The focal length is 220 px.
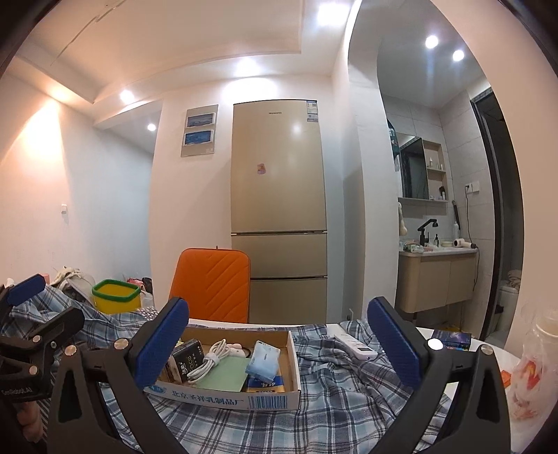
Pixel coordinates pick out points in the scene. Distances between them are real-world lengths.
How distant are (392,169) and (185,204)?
1571 mm

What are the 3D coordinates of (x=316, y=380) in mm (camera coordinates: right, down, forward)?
(58, 228, 278)

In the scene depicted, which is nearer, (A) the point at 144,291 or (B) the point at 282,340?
(B) the point at 282,340

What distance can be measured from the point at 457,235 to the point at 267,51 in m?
2.268

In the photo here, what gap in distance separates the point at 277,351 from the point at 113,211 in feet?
10.406

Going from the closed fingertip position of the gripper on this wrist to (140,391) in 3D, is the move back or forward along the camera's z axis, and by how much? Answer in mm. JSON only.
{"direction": "back", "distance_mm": 88}

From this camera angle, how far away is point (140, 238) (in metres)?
2.949

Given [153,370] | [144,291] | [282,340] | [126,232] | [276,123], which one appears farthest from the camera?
[126,232]

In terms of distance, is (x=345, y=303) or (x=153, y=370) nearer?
(x=153, y=370)

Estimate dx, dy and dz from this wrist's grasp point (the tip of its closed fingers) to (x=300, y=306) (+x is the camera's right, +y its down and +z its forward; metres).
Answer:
(0.116, 0.347, 0.993)

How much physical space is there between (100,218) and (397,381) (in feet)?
10.505

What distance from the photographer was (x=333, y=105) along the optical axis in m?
1.607

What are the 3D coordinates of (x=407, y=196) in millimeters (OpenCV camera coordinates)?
(1080, -329, 1543)

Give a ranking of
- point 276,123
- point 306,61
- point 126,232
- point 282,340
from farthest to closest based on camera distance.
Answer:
point 126,232 → point 306,61 → point 276,123 → point 282,340

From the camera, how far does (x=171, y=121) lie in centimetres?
164.3

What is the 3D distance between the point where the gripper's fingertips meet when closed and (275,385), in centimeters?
20.7

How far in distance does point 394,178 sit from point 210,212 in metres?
1.368

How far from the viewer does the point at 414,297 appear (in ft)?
3.817

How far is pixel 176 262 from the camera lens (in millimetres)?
1660

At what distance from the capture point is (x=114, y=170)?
2292 millimetres

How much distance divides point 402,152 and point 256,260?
5.010 feet

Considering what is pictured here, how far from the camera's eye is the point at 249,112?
1117mm

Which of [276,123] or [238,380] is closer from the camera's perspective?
[238,380]

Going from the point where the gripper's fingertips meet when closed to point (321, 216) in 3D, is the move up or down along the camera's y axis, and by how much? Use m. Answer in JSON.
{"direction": "up", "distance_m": 0.139}

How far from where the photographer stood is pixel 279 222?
1121mm

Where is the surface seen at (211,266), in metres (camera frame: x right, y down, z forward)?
(-0.240, 0.110, 0.736)

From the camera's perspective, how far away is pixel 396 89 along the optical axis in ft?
4.830
